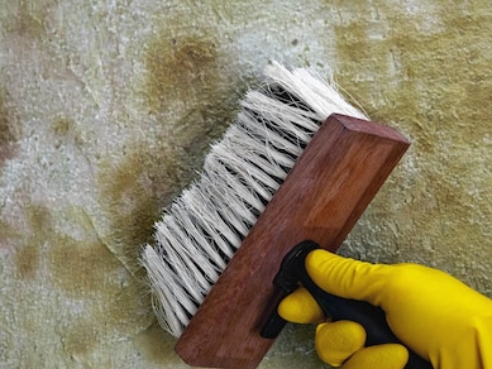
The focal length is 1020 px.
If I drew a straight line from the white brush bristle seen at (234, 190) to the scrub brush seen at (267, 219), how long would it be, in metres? Roughly 0.031 m.
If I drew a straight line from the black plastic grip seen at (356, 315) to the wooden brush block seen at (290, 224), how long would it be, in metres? Roughly 0.067 m.
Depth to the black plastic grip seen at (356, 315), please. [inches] It's roughly 23.6 in from the lens.
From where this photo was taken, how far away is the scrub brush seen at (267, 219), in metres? 0.589 m or so.
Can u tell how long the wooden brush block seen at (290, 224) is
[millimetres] Around 177 mm, longest side.
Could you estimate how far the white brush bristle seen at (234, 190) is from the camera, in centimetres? About 60.6 cm.
